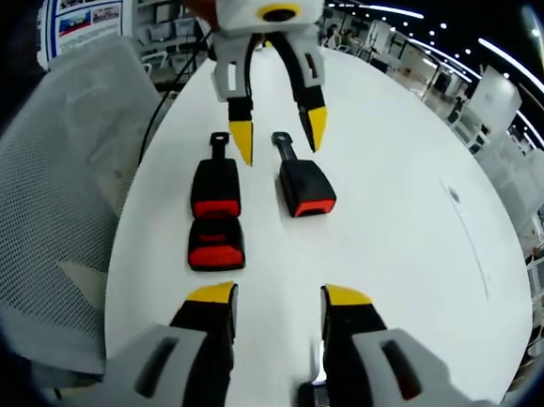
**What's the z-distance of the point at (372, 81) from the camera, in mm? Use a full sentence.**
The point at (372, 81) has a depth from the camera of 742 millimeters.

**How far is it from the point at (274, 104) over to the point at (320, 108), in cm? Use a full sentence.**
The point at (274, 104) and the point at (320, 108) sit about 24.0 centimeters from each other.

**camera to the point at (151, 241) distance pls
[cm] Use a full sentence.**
The point at (151, 241) is at a depth of 17.6 centimeters.

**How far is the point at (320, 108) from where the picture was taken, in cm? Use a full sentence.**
The distance between the lens and the point at (320, 108) is 16.8 centimeters.

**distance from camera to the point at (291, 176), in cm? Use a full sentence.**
The depth of the point at (291, 176) is 21.9 centimeters.

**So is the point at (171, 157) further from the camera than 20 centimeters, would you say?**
Yes.

